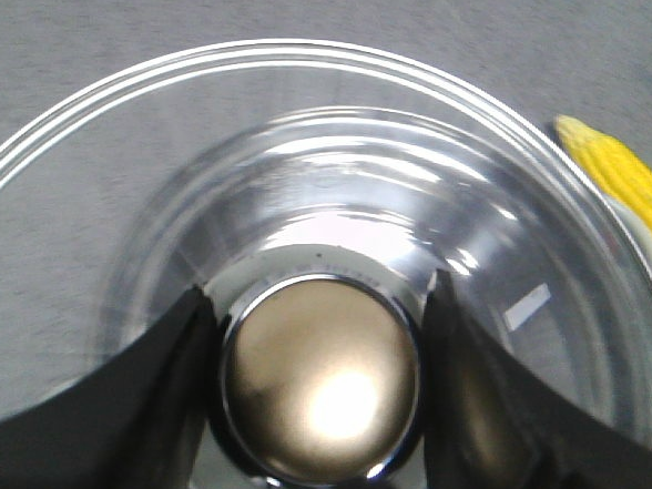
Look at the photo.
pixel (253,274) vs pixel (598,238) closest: Pixel (253,274).
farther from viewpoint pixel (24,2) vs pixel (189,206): Pixel (24,2).
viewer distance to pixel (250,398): 105 mm.
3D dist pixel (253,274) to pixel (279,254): 7 mm.
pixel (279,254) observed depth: 122 mm.
